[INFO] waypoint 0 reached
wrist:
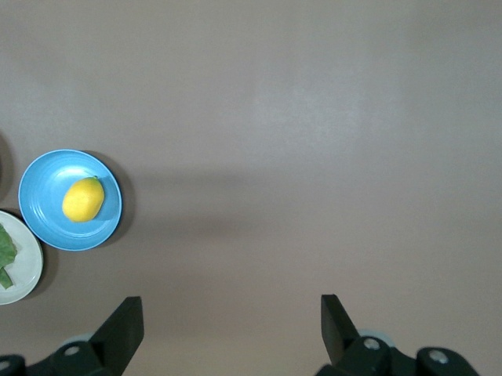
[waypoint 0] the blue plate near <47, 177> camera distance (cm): 59.5
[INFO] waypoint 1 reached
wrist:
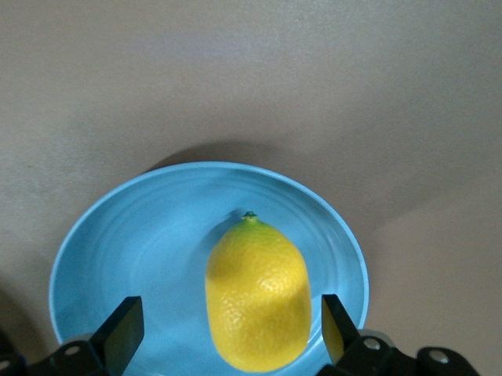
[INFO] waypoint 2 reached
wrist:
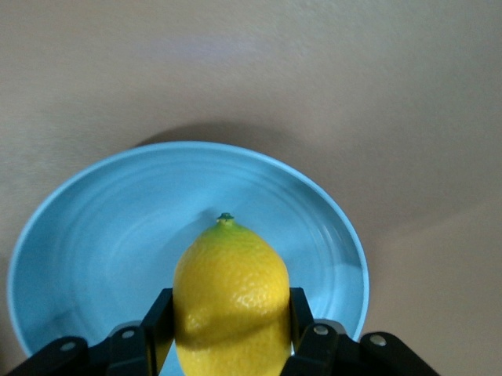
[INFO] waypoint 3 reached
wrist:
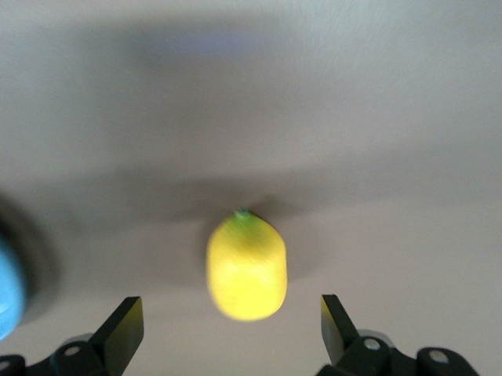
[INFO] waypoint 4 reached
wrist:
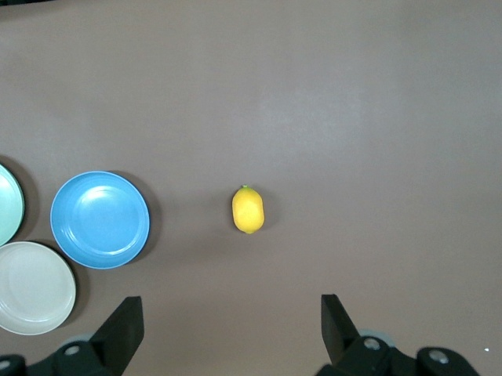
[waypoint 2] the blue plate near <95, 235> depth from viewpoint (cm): 18.2
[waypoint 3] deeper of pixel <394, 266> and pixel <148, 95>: pixel <394, 266>
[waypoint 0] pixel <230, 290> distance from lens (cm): 63.3
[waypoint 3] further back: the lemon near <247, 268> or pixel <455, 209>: pixel <455, 209>
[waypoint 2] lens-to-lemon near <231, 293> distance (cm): 13.7
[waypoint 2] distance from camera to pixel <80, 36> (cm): 15.3
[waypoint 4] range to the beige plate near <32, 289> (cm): 63.8
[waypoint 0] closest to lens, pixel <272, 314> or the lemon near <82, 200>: lemon near <82, 200>
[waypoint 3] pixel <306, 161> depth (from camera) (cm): 23.1
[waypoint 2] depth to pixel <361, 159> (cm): 18.4
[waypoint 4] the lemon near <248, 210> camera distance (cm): 56.3
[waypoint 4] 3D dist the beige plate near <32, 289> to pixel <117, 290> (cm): 17.6
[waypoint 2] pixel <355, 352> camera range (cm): 10.7
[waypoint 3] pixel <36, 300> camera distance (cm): 30.9
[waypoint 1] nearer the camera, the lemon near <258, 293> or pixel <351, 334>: pixel <351, 334>
